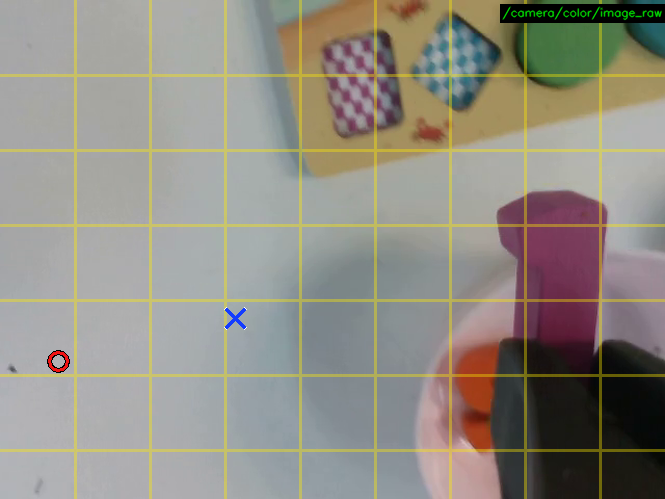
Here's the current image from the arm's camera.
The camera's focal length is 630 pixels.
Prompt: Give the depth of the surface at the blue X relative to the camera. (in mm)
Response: I'd say 238 mm.

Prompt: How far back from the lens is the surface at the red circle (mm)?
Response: Its depth is about 240 mm.

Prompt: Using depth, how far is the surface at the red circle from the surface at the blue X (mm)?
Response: Approximately 68 mm.

